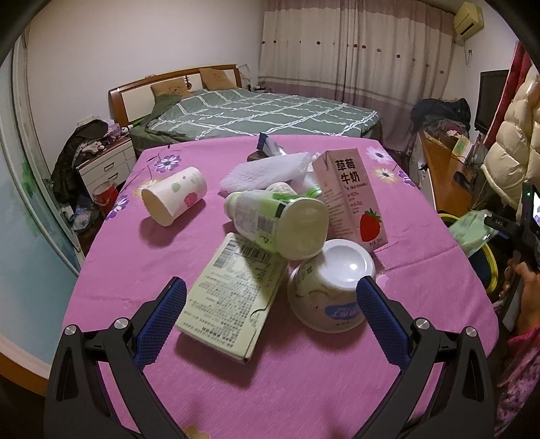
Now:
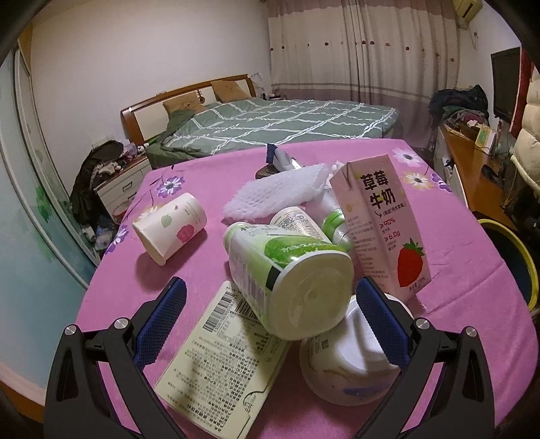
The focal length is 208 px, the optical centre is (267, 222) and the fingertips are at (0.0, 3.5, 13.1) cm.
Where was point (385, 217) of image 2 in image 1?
[351, 190]
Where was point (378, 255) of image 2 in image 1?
[345, 216]
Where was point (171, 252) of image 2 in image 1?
[178, 213]
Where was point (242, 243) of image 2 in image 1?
[251, 197]
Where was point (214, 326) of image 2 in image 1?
[223, 264]
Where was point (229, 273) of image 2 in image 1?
[232, 226]
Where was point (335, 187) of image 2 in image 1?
[316, 168]
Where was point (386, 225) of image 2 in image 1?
[352, 196]
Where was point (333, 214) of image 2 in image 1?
[312, 190]
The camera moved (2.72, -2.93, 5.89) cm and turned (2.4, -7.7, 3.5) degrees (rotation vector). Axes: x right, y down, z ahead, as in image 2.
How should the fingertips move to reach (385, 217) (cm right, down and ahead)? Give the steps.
Match in image 1: (351, 190)
Lens distortion: too large to triangulate
Depth ≈ 14.3 cm
Right of the camera ≈ 9.1 cm
Down from the camera ≈ -0.4 cm
Offset = (right, down, depth) − fingertips = (9.1, -0.4, 14.3) − (0.0, 3.5, 13.1) = (9.1, -3.9, 1.2) cm
Would closing now pinch that exact spot? no
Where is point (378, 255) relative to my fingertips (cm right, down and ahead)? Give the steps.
Match in image 1: (345, 216)
Lens distortion: too large to triangulate
Depth ≈ 14.4 cm
Right of the camera ≈ 8.6 cm
Down from the camera ≈ 2.5 cm
Offset = (right, down, depth) − fingertips = (8.6, 2.5, 14.4) − (0.0, 3.5, 13.1) = (8.6, -1.0, 1.3) cm
Would closing now pinch that exact spot? no
